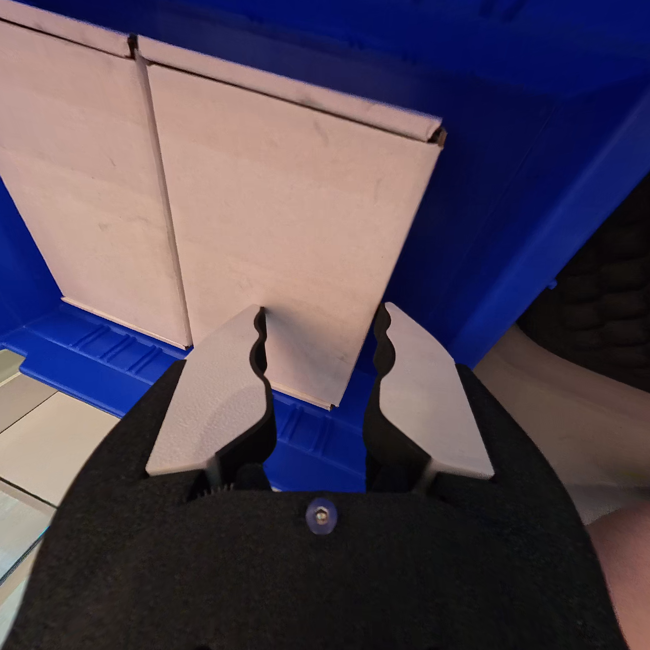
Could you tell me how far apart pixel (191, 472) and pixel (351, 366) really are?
Best guess: 9.8 cm.
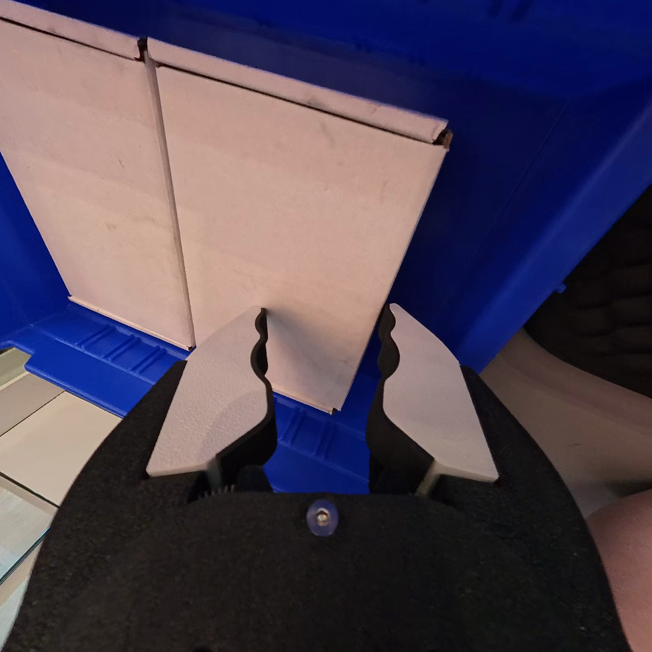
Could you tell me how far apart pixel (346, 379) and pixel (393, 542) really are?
Best guess: 10.6 cm.
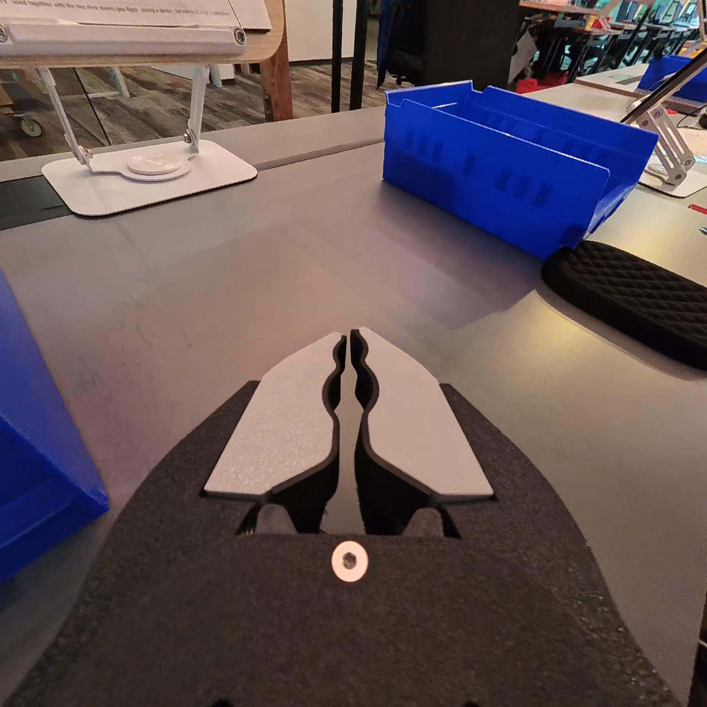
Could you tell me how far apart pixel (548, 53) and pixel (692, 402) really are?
Best guess: 538.8 cm.
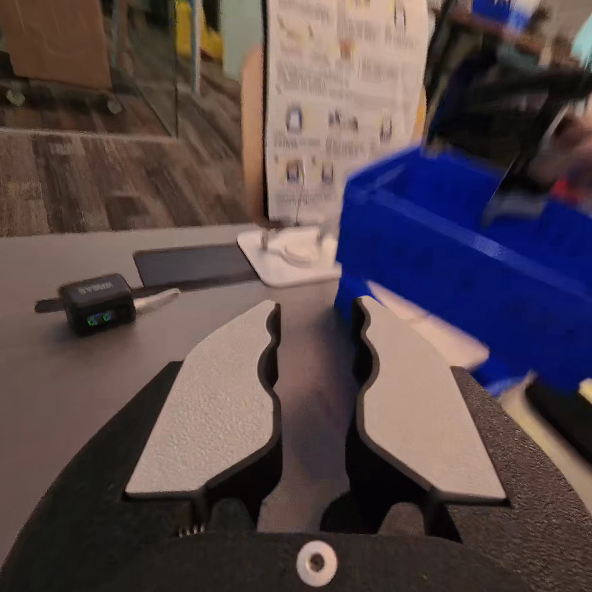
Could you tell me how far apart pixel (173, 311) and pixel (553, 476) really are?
Best guess: 53.4 cm.
